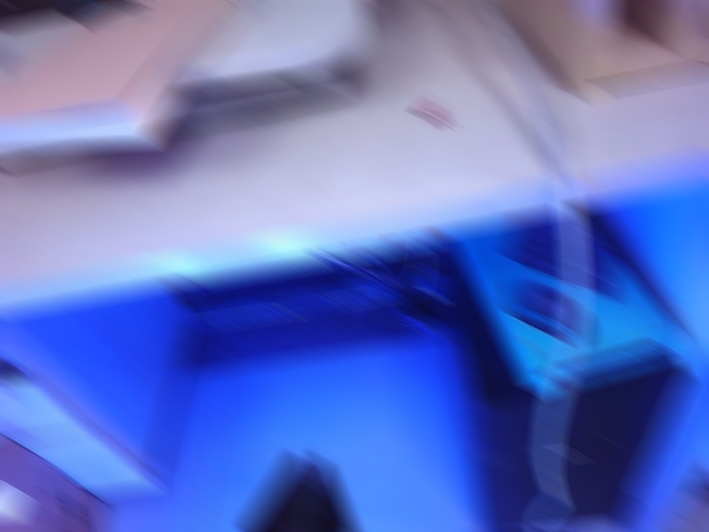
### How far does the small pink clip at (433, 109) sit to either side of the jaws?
Approximately 2.3 in to the right.

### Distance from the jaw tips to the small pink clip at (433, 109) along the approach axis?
13.0 in.

